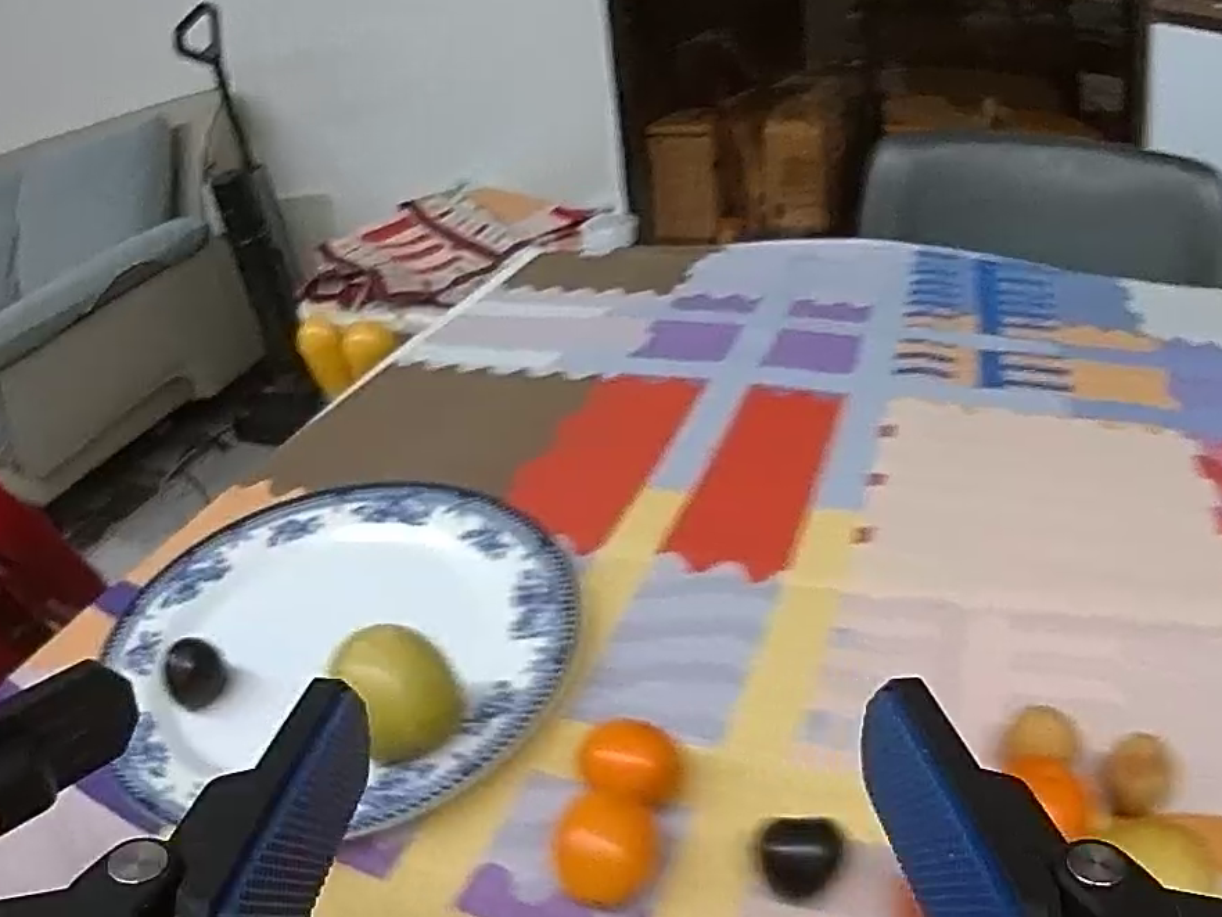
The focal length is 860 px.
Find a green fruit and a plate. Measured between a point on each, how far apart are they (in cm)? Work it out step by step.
Green fruit: at (413, 707), depth: about 27.4 cm
Plate: at (452, 564), depth: about 38.5 cm
Gap across the image: about 3.6 cm
Depth gap = 38.5 - 27.4 = 11.1 cm
Straight-line distance = sqrt(gap across the image^2 + depth gap^2) = sqrt(3.6^2 + 11.1^2) = 11.7 cm
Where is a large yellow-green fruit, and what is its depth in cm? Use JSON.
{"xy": [1175, 858], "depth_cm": 17.4}
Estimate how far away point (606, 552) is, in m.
0.394
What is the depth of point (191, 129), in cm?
192.2
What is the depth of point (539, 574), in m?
0.365
